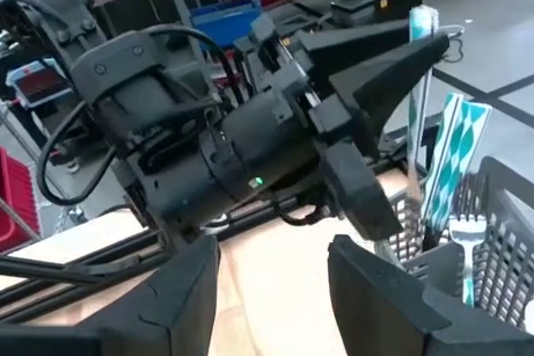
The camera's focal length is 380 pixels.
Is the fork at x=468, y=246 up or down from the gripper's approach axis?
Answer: down
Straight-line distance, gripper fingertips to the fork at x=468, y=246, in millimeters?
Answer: 291
